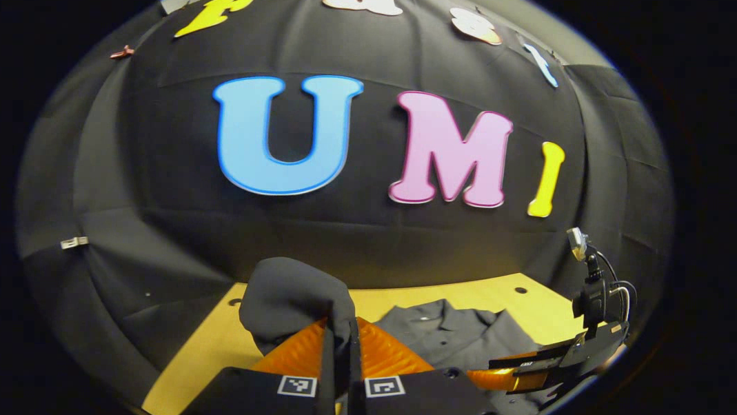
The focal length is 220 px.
Prompt: Could you estimate how far point (500, 302) is from the camera?
[A] 56.7 in [B] 34.5 in [C] 93.0 in [D] 21.0 in
Response: [D] 21.0 in

Prompt: Could you estimate how far the shirt at (454, 337) is from the camera?
[A] 31.3 in [B] 7.6 in [C] 15.4 in [D] 63.5 in
Response: [C] 15.4 in

Prompt: Could you estimate how far point (253, 65) is from the camera?
[A] 100.7 in [B] 26.8 in [C] 13.9 in [D] 52.0 in
Response: [C] 13.9 in

Prompt: Could you estimate how far point (215, 201) is from the camera?
[A] 16.8 in [B] 47.1 in [C] 10.1 in [D] 28.1 in
Response: [A] 16.8 in

Prompt: Could you estimate how far point (377, 353) is from the camera?
[A] 3.3 in [B] 1.7 in [C] 0.9 in
Response: [A] 3.3 in

Prompt: Could you estimate how far point (271, 189) is from the camera?
[A] 17.3 in [B] 28.7 in
Response: [A] 17.3 in

Prompt: what is distance of point (326, 130) to the camera
[A] 81.4 in [B] 17.2 in [C] 37.4 in [D] 177.2 in
Response: [B] 17.2 in

Prompt: Distance of point (410, 149) from the lens?
[A] 27.2 in [B] 18.8 in [C] 13.0 in [D] 39.3 in
Response: [B] 18.8 in

